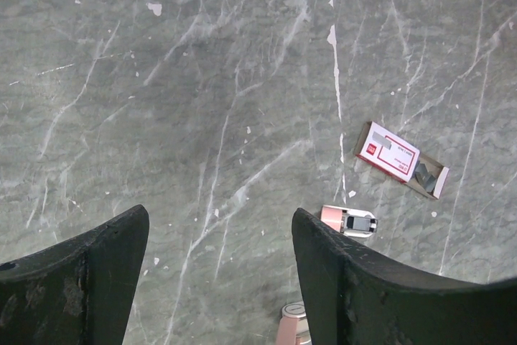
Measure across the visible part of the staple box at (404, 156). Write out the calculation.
Physical span ≈ 4.1 cm
Endpoints: (392, 177), (411, 145)
Span in the image = √((411 − 392)² + (177 − 145)²) = 37 px
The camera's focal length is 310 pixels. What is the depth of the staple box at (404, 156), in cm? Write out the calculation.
Distance from the camera = focal length × physical span ÷ span in the image = 310 × 4.1 ÷ 37 = 34.4 cm
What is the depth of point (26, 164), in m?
0.24
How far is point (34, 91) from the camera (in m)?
0.25
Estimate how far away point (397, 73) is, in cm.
34.1
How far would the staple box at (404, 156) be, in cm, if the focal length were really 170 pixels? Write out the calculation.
Distance from the camera = focal length × physical span ÷ span in the image = 170 × 4.1 ÷ 37 = 18.8 cm
